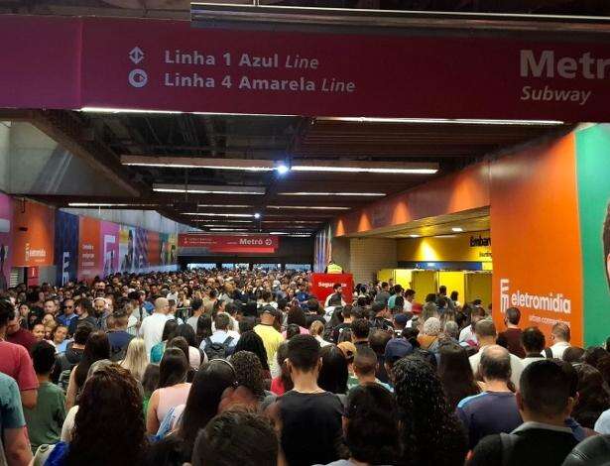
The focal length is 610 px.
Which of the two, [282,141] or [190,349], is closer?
[190,349]

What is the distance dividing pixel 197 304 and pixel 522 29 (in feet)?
19.4

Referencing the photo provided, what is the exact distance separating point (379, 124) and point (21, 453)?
5.11m

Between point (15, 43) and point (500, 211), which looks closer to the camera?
point (15, 43)

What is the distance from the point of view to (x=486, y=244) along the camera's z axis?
16656mm

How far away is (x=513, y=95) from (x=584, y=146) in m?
2.48

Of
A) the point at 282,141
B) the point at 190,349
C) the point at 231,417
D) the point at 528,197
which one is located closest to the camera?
the point at 231,417

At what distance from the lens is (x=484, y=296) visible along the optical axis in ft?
50.7

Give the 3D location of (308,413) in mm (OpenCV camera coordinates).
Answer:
(20, 928, 3109)

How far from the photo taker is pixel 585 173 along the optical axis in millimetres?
6609

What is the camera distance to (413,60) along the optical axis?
458 cm

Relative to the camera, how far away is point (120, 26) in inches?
174

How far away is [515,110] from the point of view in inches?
182

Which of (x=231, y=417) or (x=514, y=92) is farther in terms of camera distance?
(x=514, y=92)

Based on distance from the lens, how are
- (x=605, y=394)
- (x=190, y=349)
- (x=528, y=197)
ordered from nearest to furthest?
(x=605, y=394) → (x=190, y=349) → (x=528, y=197)

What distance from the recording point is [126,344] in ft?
21.3

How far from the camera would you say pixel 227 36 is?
14.5 feet

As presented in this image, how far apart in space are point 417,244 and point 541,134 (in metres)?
13.9

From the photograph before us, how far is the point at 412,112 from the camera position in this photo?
4.59 m

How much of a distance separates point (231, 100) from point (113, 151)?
9.27 metres

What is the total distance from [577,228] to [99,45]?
5.29m

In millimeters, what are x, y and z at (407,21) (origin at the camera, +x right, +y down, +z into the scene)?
(761, -1577, 4516)

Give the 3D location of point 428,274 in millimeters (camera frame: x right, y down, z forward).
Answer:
(3632, 1206, 17766)
